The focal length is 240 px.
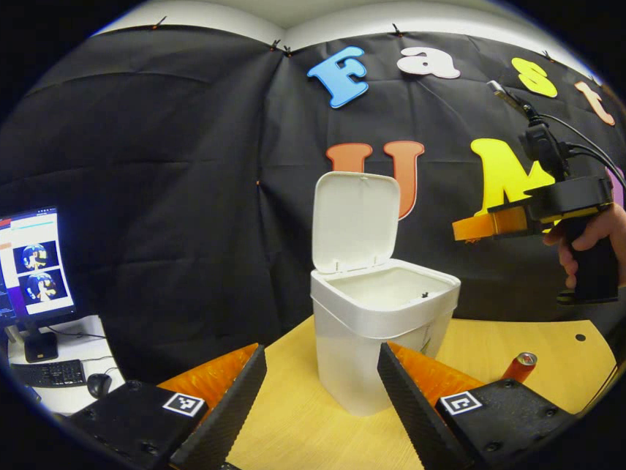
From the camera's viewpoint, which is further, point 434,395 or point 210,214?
point 210,214

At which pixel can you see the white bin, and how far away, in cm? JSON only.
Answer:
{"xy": [376, 326], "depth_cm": 25.0}

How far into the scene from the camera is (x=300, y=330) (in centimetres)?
64.5

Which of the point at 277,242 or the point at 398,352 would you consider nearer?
the point at 398,352

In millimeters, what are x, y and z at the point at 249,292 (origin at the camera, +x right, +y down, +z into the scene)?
(-247, 245, 845)

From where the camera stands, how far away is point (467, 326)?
0.58 metres

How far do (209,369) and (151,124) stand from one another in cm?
81.7

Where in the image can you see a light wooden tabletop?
(314, 436)

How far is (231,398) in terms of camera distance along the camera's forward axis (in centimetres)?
7.4

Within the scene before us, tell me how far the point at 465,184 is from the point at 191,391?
758mm

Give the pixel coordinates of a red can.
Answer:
(520, 366)

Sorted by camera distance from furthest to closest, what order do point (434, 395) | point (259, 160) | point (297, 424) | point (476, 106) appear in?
1. point (259, 160)
2. point (476, 106)
3. point (297, 424)
4. point (434, 395)

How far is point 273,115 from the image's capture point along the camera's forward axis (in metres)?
0.83

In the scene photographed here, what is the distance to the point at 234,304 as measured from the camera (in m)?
0.80

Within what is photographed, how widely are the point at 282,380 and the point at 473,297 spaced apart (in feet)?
2.03

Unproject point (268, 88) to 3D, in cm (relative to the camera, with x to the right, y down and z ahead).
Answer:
(-20.3, -73.1, 82.3)

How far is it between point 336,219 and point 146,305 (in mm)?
668

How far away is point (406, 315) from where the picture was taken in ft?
0.84

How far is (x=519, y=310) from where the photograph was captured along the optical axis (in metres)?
0.50

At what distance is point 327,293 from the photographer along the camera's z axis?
1.081 ft
